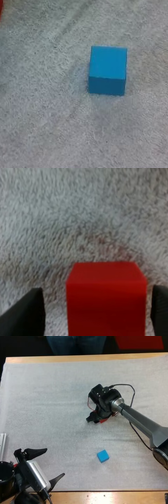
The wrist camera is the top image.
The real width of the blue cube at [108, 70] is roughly 3.9 cm.
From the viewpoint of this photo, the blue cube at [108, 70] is 42.4 cm away.
